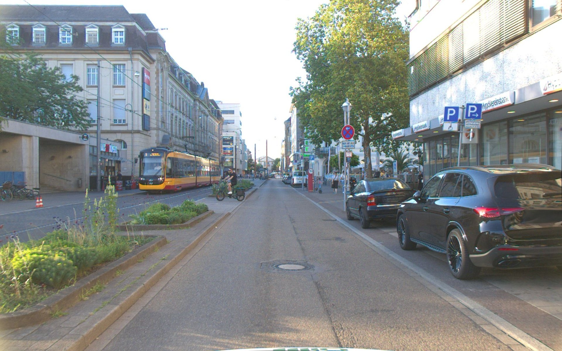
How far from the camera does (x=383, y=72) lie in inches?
1582

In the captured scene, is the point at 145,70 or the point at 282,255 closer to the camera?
the point at 282,255

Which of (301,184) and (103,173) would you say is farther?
(301,184)

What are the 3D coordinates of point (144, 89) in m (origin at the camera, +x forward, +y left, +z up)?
(64.10, 19.12, 10.74)

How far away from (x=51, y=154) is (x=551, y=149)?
132 feet

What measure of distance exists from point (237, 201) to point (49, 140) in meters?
17.2

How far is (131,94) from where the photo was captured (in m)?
62.3

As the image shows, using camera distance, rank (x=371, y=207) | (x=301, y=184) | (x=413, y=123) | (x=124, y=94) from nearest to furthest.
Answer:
(x=371, y=207), (x=413, y=123), (x=301, y=184), (x=124, y=94)

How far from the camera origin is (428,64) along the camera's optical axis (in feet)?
68.7

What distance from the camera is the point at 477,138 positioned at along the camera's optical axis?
17.0 meters

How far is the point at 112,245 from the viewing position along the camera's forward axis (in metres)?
7.78

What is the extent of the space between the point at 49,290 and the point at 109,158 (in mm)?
44965

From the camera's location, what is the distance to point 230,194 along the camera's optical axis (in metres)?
27.4

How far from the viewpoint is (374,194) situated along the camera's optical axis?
44.0 feet

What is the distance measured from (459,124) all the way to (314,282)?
806cm

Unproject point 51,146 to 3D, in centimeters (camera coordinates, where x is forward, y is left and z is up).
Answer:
(4171, 2068, 223)

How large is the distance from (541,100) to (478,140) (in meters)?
5.60

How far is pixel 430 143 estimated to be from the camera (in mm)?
22710

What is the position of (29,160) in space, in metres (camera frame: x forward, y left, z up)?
(32.46, 17.59, 0.80)

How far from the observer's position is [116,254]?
7569mm

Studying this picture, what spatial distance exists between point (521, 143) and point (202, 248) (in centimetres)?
1262

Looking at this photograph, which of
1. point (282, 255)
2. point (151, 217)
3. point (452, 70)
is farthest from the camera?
point (452, 70)

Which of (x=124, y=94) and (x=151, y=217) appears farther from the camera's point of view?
(x=124, y=94)
